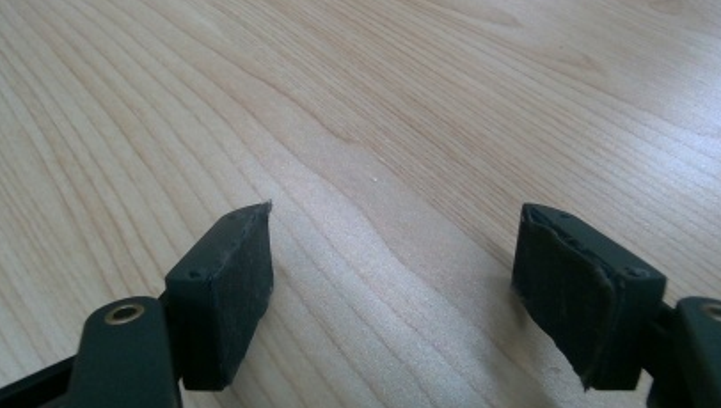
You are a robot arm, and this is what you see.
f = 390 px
- true distance the spot at [137, 192] to the spot at [659, 396]: 5 in
- the spot at [480, 360] distance from the spot at [267, 304]: 2 in
- distance camera to the spot at [480, 360]: 4 in
- the spot at [350, 332] range from camera: 4 in
- camera depth of the spot at [306, 298]: 4 in
- closer to camera (the spot at [659, 396] vs the spot at [137, 192]): The spot at [659, 396]
- the spot at [618, 146] distance from lens: 5 in
